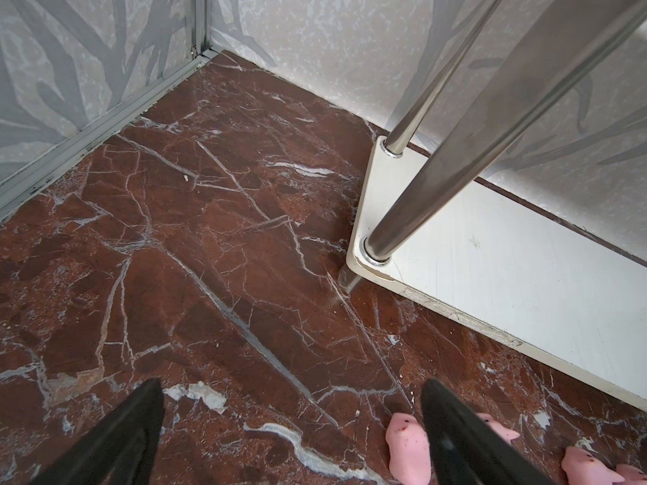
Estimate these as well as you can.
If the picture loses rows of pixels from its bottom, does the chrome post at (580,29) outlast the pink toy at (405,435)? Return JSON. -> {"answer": "yes"}
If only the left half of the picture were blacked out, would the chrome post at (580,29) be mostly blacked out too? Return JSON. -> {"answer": "no"}
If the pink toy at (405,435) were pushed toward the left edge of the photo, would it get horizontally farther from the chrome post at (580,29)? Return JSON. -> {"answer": "yes"}
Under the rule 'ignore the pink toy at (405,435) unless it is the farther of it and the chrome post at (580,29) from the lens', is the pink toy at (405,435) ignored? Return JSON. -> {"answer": "no"}
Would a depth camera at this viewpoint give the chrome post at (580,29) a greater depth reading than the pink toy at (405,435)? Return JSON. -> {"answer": "no"}
